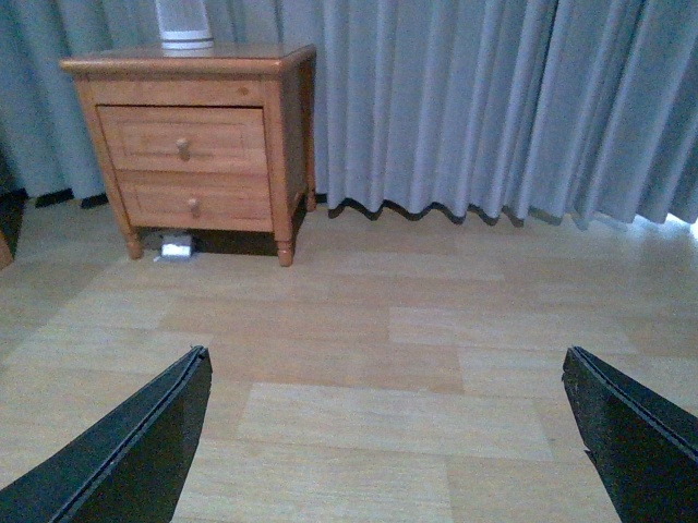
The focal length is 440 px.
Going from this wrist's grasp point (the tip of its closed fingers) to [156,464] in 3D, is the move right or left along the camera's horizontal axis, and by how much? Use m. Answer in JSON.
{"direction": "left", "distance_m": 0.043}

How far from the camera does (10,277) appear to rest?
3.599ft

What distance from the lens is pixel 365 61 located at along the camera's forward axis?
3.369 feet

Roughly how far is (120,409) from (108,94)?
1022mm

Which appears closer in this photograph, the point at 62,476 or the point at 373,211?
the point at 62,476

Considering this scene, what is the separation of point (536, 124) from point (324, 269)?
24.76 inches

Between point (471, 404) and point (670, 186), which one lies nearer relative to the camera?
point (471, 404)

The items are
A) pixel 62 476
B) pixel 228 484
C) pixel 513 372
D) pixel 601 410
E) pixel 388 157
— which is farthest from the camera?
pixel 388 157

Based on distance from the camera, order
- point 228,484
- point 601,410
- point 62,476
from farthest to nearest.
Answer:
point 228,484, point 601,410, point 62,476

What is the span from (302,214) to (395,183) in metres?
0.361

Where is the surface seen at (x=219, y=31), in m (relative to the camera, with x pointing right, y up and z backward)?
(-0.306, 0.557, -1.017)

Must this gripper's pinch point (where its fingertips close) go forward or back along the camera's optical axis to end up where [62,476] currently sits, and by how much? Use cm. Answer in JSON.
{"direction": "back", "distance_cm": 3.7}

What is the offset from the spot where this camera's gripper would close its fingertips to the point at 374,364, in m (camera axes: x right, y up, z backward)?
(0.042, -0.170, -0.754)

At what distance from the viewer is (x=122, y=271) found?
1.116 m

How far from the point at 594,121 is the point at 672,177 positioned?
22.1 cm

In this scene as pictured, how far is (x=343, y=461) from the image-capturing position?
66.7 centimetres

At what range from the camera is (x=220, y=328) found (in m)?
0.938

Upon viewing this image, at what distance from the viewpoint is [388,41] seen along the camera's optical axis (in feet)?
3.263

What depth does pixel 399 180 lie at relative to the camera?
3.887 feet

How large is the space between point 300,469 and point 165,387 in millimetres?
639

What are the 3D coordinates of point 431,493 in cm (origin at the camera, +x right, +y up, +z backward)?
(11.8, -32.6, -62.1)

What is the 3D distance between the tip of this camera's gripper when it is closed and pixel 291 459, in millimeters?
639

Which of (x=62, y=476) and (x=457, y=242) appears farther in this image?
(x=457, y=242)

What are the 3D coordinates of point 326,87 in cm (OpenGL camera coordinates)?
(-5.6, 44.5, -107.5)

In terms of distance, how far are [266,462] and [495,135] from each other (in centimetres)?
90.3

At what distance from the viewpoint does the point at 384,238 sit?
4.229 ft

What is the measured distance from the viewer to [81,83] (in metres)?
0.897
